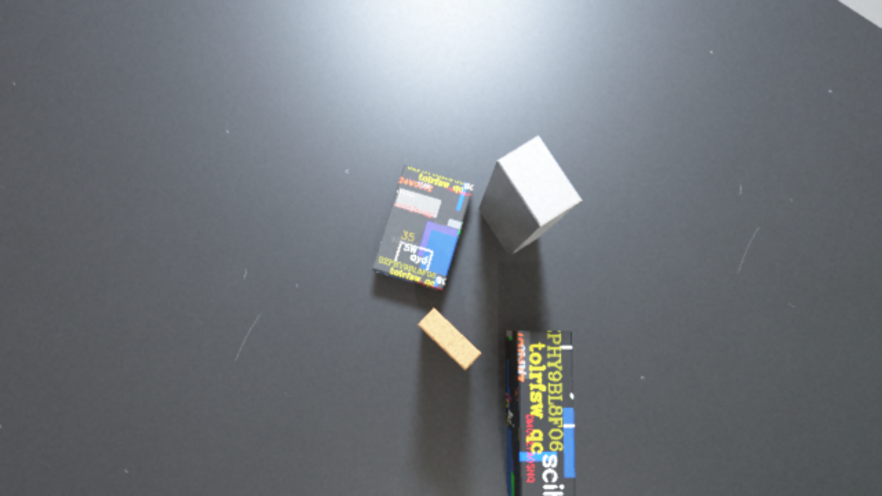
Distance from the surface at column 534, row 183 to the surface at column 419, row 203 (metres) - 0.113 metres
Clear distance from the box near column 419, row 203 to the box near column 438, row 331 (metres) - 0.013 metres
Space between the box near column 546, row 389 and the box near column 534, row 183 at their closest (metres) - 0.044 metres
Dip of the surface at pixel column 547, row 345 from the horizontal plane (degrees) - 0 deg
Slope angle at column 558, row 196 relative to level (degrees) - 0 deg
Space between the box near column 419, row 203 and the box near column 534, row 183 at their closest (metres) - 0.007 metres
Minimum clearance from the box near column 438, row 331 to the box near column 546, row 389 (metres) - 0.020 metres
